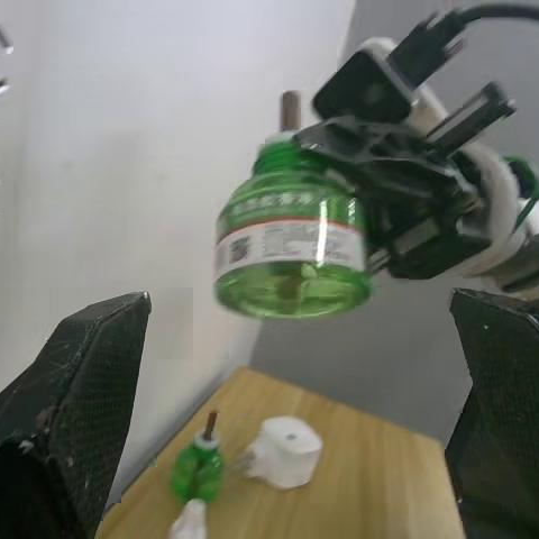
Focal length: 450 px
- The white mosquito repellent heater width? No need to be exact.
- about 56 mm
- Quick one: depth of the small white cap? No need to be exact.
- about 264 mm
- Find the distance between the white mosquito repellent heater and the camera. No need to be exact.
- about 360 mm
